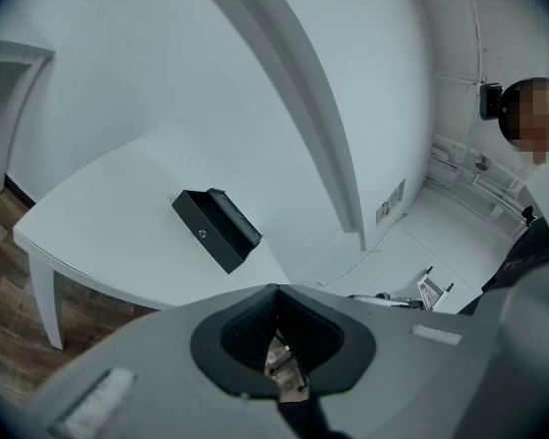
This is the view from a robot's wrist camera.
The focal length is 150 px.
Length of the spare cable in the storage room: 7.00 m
Which is further off, the spot at pixel (260,222) or the spot at pixel (211,284)?
the spot at pixel (260,222)
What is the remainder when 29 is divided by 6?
The remainder is 5.
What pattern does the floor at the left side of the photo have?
Brown wood-look planks
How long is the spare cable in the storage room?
The spare cable is 7.00 m long.
Of the two, the spot seen at (203,232) and the spot at pixel (192,104), which is closest to the camera?
the spot seen at (203,232)
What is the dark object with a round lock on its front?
It is a black box with its lid partly open.
Range to the spot at pixel (198,253)?
12.9 inches
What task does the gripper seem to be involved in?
Handling a small black box
Compute the depth of the spot at pixel (298,211) in camera coordinates.
39.6 inches
